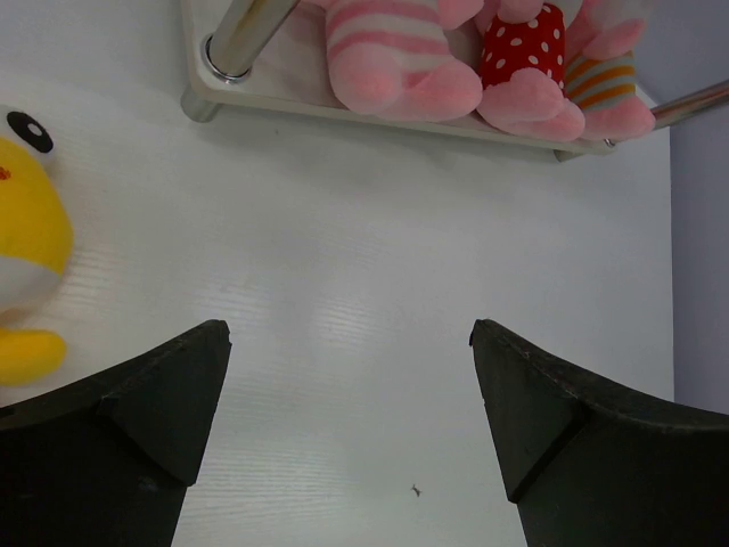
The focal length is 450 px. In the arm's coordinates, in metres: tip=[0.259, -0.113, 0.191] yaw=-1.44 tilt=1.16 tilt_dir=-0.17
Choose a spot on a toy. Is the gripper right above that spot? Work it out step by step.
Toy: pixel (37, 236)
Going straight down, the gripper lands at: (202, 344)
Gap right in the picture ≈ -0.094 m
Gap up in the picture ≈ 0.046 m
Picture right, in the arm's axes = (cos(yaw), sin(yaw)) = (cos(-1.44), sin(-1.44)) = (0.130, -0.991)
Picture up, in the arm's axes = (-sin(yaw), cos(yaw)) = (0.991, 0.130)
Move = gap right * picture right + gap up * picture up = -0.094 * (0.130, -0.991) + 0.046 * (0.991, 0.130) = (0.033, 0.099) m
Target = tip + move = (0.259, -0.113) + (0.033, 0.099) = (0.292, -0.014) m
Distance to move = sqrt(0.033^2 + 0.099^2) = 0.104 m
Lined up (within 0.02 m)? 0.104 >= 0.02, so no
